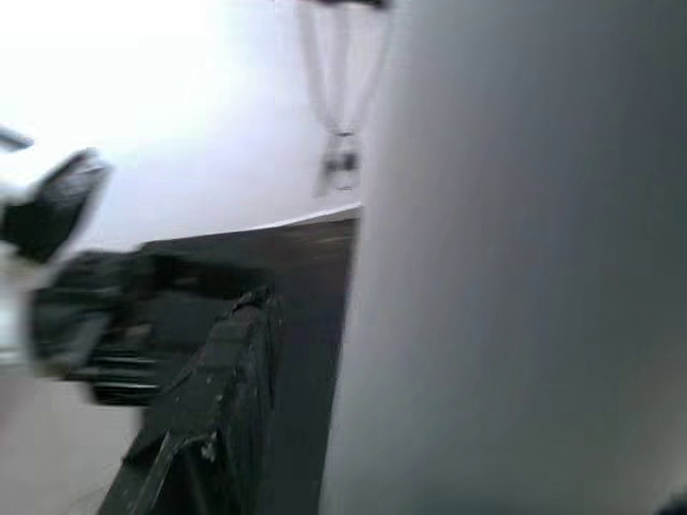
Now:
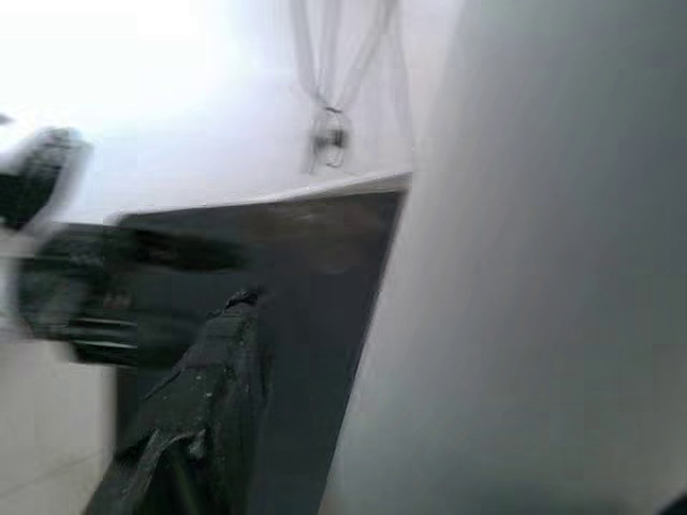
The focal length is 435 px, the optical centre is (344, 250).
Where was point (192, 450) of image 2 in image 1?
on the gripper
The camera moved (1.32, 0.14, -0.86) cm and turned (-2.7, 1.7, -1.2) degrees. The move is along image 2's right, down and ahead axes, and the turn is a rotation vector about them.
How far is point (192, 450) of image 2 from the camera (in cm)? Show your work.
Match in image 1: it moves with the camera, so can't triangulate
Depth ≈ 6.2 cm
